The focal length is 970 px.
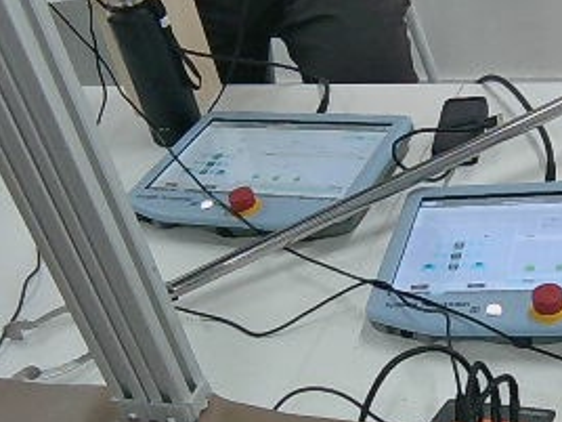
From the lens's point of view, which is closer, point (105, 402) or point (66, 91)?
point (66, 91)

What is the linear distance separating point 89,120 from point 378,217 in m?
0.52

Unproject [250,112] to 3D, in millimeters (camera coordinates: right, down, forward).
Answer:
(-36, -125, 1273)

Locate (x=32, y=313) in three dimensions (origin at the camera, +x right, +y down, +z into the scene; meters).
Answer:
(-0.260, 0.111, 1.077)

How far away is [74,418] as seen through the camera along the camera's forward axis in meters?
0.75

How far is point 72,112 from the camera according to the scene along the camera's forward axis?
0.58 m

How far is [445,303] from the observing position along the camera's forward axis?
0.86 meters

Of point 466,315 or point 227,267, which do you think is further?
point 227,267

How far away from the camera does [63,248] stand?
0.64 metres

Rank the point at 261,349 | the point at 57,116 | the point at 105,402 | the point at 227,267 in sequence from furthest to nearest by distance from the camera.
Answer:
the point at 227,267
the point at 261,349
the point at 105,402
the point at 57,116

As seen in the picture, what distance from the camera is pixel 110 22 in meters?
1.26

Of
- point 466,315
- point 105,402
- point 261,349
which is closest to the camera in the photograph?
point 105,402

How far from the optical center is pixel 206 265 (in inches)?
39.79

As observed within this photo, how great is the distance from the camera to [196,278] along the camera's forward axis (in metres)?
1.00

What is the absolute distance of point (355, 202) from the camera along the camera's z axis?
3.309 ft

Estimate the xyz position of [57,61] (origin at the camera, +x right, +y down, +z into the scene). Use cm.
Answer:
(-12.1, -8.1, 57.0)

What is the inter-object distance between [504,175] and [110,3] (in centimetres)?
52.9

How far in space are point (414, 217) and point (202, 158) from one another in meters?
0.33

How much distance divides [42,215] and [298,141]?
59.4cm

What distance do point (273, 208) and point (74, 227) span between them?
465 millimetres

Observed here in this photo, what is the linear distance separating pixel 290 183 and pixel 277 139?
4.31 inches

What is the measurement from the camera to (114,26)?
125.7 cm

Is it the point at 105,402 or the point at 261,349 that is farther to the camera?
the point at 261,349
